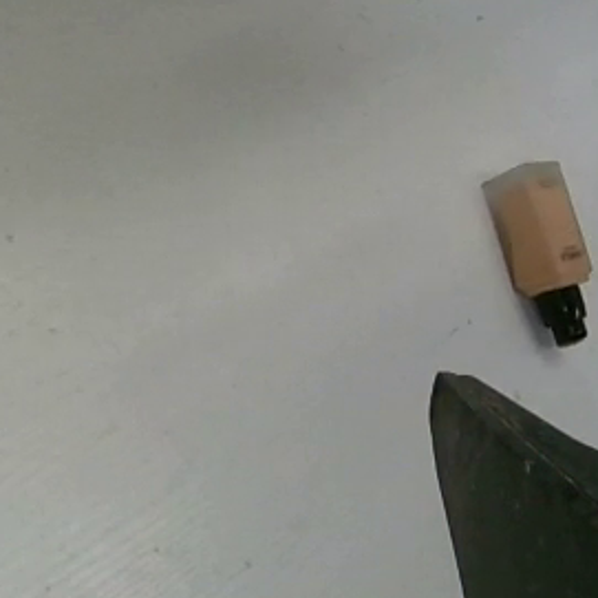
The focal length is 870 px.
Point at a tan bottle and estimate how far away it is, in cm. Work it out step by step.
Pixel: (535, 219)
Opposite edges: (518, 166), (574, 343)
Span in pixels = √((574 - 518)² + (343 - 166)²) = 186 px
Real span ≈ 10.0 cm
Distance = focal length · real span / span in pixels = 870 · 10.0 / 186 = 46.8 cm
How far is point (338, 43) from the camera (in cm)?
45.5
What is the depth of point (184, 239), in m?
0.37
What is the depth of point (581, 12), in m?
0.60
